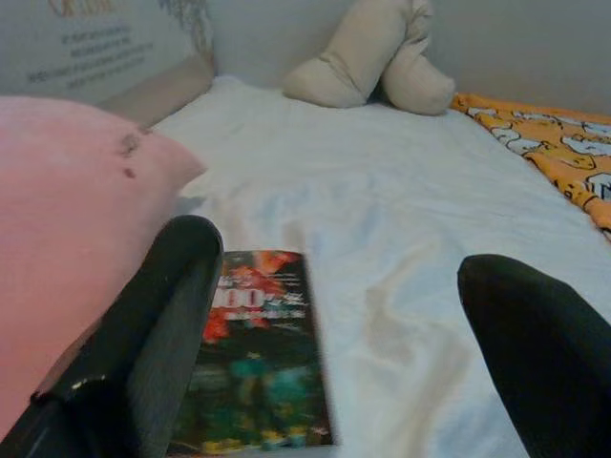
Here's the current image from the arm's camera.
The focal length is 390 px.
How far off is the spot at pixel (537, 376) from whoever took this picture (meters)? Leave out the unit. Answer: 0.073
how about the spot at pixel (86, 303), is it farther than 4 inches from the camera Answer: Yes.
